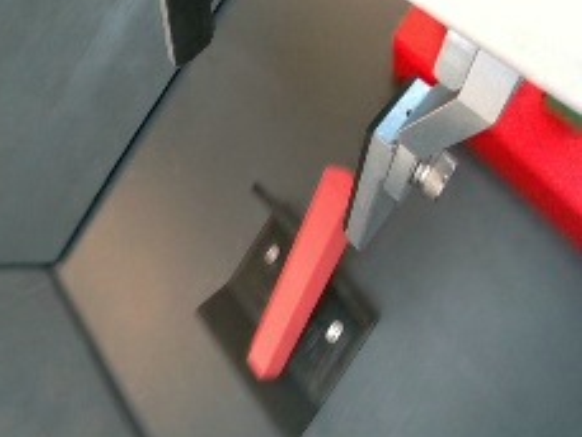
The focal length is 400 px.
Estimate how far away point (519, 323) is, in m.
0.305
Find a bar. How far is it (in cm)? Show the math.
Location: (303, 280)
Opposite edges: (282, 264), (326, 283)
Apparent size = √((326 − 282)² + (283 − 264)²) = 48 px
Actual size ≈ 3.3 cm
Depth = focal length × actual size / apparent size = 400 × 3.3 / 48 = 27.5 cm
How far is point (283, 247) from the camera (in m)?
0.369
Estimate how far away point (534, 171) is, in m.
0.277
